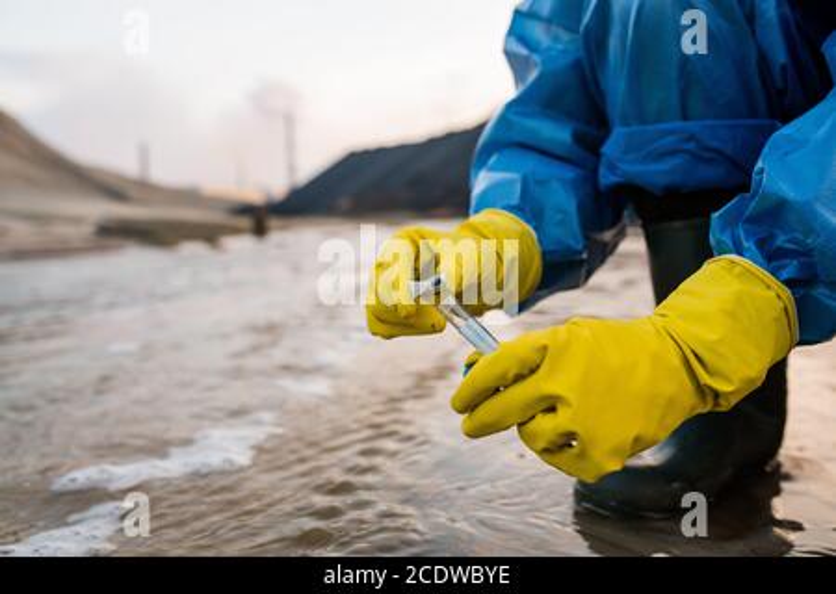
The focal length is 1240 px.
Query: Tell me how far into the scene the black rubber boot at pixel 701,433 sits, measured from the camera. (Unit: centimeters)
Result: 122.2 cm.
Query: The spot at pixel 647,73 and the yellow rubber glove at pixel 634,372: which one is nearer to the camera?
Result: The yellow rubber glove at pixel 634,372.
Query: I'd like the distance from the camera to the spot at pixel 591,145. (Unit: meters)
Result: 1.344 m.
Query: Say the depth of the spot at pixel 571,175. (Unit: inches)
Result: 51.1 in.
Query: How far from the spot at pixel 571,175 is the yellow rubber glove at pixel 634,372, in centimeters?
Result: 41.0 cm.
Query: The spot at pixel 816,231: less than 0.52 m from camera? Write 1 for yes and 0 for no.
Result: 0
